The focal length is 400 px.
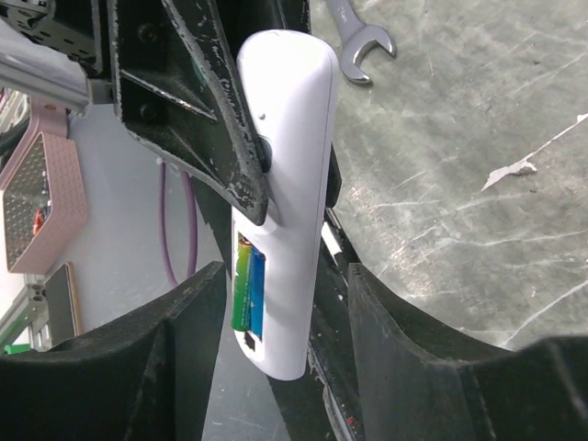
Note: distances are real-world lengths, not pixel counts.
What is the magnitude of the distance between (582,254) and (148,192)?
1.476 feet

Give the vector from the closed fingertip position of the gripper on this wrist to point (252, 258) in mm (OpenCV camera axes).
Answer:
(-13, -3, 5)

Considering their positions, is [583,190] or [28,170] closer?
[583,190]

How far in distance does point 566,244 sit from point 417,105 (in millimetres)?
141

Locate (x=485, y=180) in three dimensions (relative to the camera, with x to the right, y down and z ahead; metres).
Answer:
(0.127, -0.027, 0.261)

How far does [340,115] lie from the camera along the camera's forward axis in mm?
343

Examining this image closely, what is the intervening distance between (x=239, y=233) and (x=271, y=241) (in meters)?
0.02

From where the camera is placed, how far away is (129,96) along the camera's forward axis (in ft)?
0.51

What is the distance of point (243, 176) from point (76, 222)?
559 mm

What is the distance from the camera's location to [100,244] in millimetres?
561

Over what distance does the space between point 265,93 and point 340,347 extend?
0.23 m

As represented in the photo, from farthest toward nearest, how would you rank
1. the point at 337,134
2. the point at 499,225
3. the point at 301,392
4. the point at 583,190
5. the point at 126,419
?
the point at 337,134 > the point at 301,392 > the point at 499,225 > the point at 583,190 > the point at 126,419

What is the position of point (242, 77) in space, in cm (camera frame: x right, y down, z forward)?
(-1.7, -4.6, 12.8)

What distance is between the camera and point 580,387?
0.03 metres

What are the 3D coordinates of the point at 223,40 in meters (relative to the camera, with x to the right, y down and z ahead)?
(-0.022, -0.057, 0.126)

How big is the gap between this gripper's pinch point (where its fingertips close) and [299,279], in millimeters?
7

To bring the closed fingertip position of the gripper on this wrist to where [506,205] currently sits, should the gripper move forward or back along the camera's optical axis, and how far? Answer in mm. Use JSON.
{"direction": "forward", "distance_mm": 102}

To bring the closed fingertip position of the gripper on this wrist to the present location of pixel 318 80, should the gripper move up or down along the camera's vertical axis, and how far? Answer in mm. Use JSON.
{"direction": "up", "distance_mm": 59}

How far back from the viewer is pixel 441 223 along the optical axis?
27.5cm

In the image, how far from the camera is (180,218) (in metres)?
0.45

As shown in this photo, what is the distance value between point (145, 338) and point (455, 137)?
0.853 ft

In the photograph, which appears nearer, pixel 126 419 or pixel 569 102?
pixel 126 419

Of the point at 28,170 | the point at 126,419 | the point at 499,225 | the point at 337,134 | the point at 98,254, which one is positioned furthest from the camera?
the point at 28,170

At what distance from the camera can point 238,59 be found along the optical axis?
130 mm

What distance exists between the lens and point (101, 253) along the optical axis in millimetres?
555

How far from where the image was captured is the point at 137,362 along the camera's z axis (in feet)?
0.23

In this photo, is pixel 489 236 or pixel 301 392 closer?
pixel 489 236
